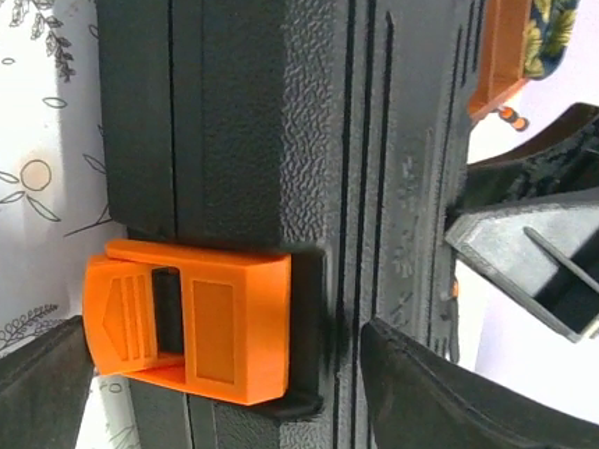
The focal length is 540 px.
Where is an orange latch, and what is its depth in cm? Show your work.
Position in the image: (237, 294)
Edges: (84, 312), (287, 332)
Apparent size = √((287 − 84)² + (332 − 312)²) = 204 px
Real size ≈ 4.8 cm
Depth = focal length × real size ÷ apparent size = 540 × 4.8 ÷ 204 = 12.7 cm
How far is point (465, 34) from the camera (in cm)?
18.4
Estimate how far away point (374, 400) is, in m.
0.13
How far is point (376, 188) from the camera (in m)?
0.15
